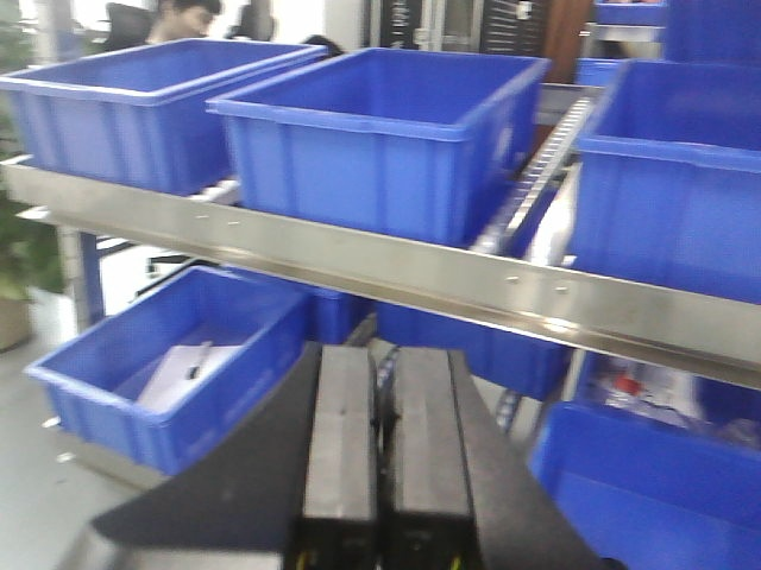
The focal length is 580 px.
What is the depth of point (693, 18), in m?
0.96
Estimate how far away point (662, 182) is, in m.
0.61
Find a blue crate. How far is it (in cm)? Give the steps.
Pixel: (93, 379)
Edge pixels: (76, 435), (304, 296)
Span in pixels = sqrt((304 - 76)^2 + (435 - 296)^2) = 267 px
Real span ≈ 57.6 cm
Distance from the camera = focal length * real span / span in pixels = 580 * 57.6 / 267 = 125.1 cm
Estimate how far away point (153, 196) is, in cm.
92.1
